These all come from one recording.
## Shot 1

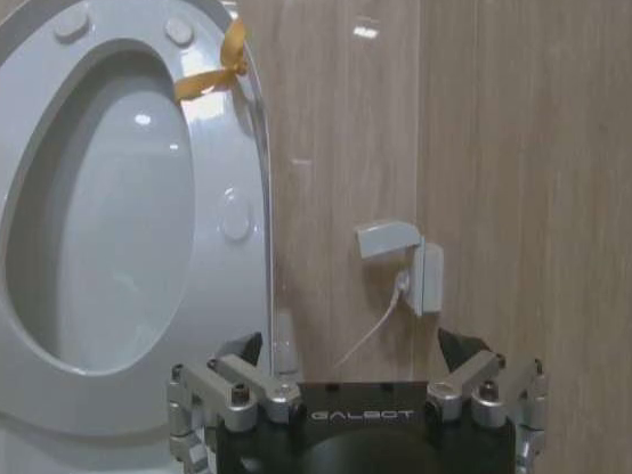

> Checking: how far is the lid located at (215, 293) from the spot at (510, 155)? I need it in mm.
391 millimeters
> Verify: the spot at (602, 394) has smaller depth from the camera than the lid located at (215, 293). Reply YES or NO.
YES
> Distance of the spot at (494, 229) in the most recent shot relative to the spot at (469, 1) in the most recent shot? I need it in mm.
305 millimeters
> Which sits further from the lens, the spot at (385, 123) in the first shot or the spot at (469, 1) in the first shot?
the spot at (385, 123) in the first shot
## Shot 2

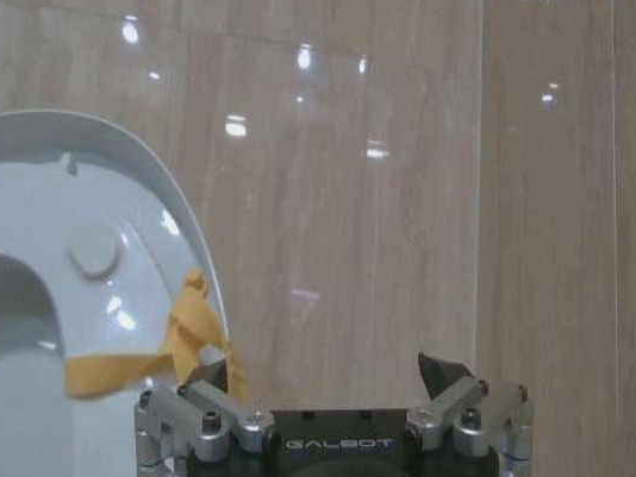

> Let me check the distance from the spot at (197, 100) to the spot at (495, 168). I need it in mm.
463 millimeters
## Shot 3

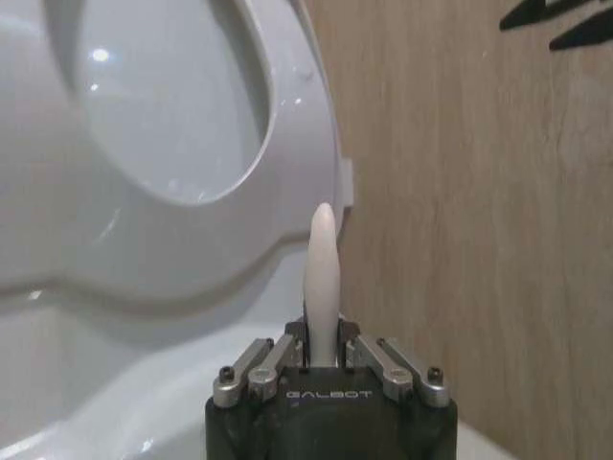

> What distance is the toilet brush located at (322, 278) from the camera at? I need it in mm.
182 millimeters
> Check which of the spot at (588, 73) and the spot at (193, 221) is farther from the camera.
the spot at (588, 73)
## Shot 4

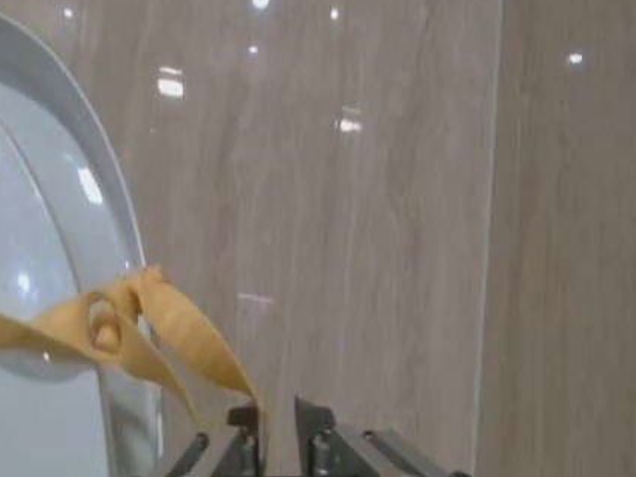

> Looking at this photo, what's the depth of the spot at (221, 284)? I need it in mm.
504 millimeters
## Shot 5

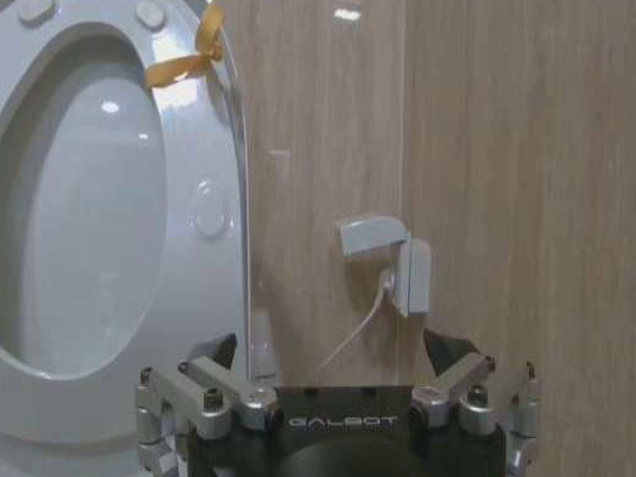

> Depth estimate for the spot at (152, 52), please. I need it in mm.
452 millimeters
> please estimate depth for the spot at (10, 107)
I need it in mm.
430 millimeters
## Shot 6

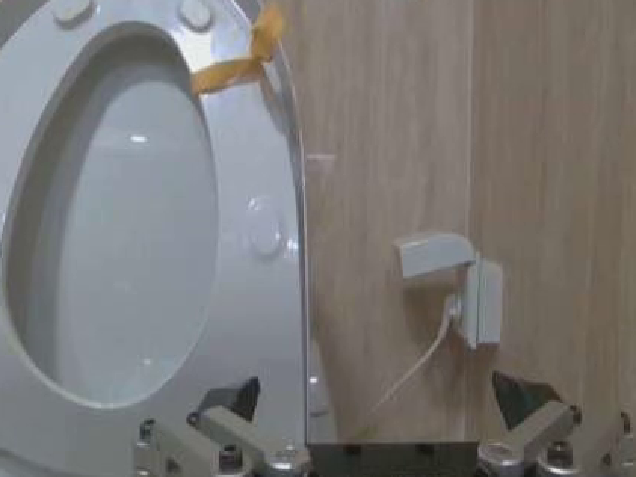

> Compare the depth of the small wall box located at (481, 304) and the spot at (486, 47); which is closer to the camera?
the small wall box located at (481, 304)
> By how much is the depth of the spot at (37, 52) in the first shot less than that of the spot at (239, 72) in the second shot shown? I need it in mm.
133 millimeters
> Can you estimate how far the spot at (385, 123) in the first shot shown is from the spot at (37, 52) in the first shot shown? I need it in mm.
576 millimeters
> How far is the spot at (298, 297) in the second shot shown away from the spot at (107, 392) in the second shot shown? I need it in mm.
334 millimeters
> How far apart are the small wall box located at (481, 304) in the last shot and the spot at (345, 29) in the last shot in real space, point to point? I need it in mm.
415 millimeters
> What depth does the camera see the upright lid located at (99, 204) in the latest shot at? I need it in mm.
556 millimeters
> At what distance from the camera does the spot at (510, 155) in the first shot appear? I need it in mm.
466 millimeters
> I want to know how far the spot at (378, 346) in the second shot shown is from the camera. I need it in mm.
545 millimeters
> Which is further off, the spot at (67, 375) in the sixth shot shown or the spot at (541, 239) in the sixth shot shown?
the spot at (541, 239) in the sixth shot shown
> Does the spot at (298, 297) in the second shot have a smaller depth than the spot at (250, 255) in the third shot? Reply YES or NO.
NO
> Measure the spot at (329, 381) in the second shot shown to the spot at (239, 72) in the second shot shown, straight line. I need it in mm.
378 millimeters
